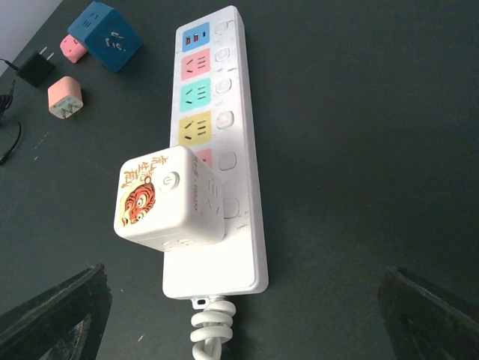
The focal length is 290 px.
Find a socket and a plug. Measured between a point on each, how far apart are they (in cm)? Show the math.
Socket: at (195, 64), depth ≈ 30.7 cm
Plug: at (168, 210), depth ≈ 17.5 cm
Offset in the image plane ≈ 14.0 cm
Depth offset = 30.7 − 17.5 = 13.2 cm
Distance = √(offset in the image plane² + depth offset²) = √(14.0² + 13.2²) = 19.2 cm
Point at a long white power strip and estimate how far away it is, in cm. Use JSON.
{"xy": [212, 112], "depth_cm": 27.1}
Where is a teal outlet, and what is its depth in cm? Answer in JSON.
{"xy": [197, 93], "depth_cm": 28.9}
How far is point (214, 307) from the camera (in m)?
0.206
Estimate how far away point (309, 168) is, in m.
0.247
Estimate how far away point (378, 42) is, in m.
0.269
